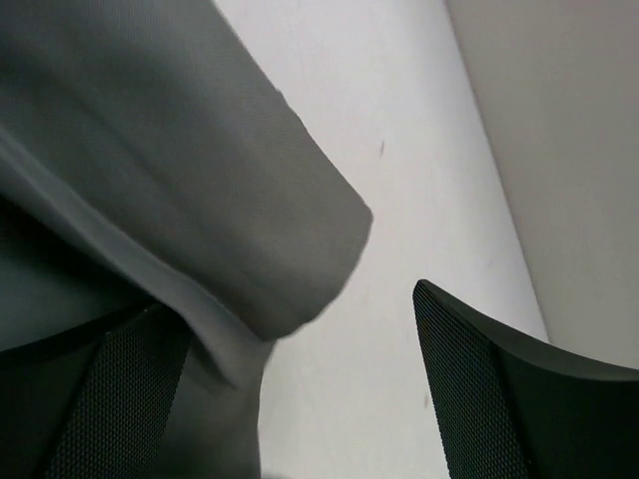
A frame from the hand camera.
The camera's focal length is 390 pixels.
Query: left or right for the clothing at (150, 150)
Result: Left.
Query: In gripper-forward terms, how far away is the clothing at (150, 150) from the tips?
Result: About 1.0 centimetres.
